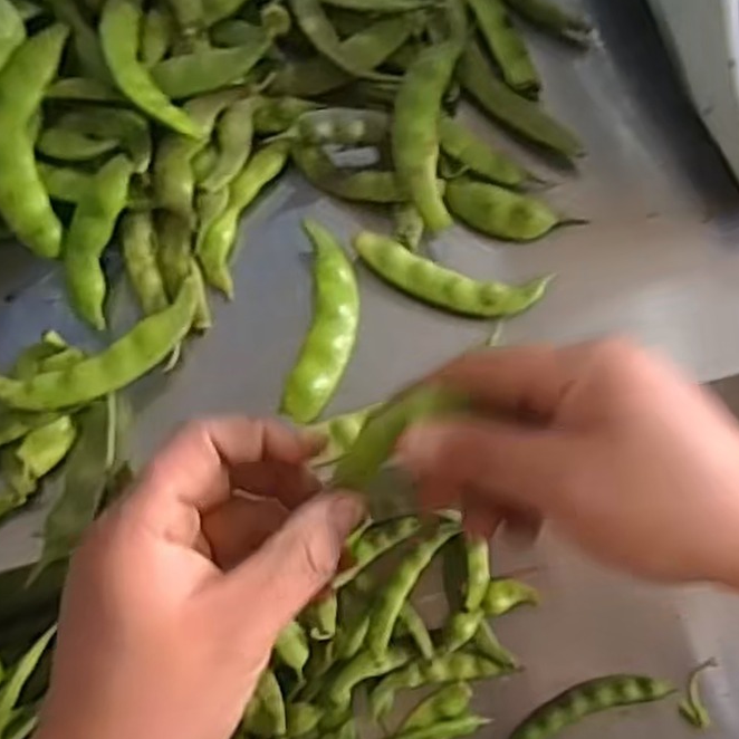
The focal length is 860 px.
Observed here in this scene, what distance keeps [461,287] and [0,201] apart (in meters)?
0.208

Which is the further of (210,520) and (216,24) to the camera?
(216,24)

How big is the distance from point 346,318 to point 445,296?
4.6 cm

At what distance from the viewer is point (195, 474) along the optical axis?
11.24 inches

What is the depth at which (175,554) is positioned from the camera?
10.84 inches

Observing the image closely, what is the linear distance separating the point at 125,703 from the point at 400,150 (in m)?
0.259

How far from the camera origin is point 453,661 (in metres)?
0.477

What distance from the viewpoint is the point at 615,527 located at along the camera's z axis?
0.255m

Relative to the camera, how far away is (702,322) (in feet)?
1.366

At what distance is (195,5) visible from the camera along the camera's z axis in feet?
1.357

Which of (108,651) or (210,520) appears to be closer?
(108,651)

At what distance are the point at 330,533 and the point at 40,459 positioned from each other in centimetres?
16.0

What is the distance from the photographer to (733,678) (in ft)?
1.775

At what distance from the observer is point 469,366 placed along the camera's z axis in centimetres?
28.5

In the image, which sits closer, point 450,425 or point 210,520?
point 450,425

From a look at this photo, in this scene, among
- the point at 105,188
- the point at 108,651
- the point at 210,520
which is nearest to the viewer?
the point at 108,651

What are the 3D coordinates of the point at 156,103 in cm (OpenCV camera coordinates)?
(-9.5, -12.0, 40.3)

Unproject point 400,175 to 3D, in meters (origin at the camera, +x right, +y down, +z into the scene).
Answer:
(0.015, -0.089, 0.399)

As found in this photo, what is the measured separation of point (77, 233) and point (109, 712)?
221 mm

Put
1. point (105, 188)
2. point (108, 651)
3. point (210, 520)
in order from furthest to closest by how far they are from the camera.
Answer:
1. point (105, 188)
2. point (210, 520)
3. point (108, 651)

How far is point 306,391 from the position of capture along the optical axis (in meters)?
0.383

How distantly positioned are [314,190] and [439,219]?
66mm

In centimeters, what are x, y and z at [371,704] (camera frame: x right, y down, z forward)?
(0.2, 18.5, 47.3)
